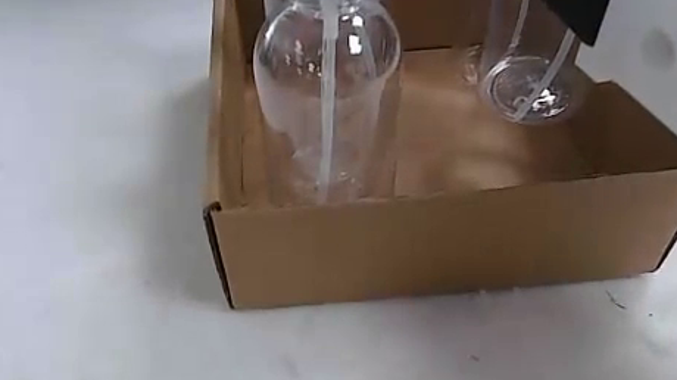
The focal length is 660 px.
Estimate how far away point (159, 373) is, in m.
0.248
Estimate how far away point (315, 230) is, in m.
0.229
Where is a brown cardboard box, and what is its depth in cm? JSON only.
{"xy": [589, 198], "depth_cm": 22.7}
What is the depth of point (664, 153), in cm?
25.2
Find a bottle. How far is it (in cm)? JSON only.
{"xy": [327, 56], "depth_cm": 19.1}
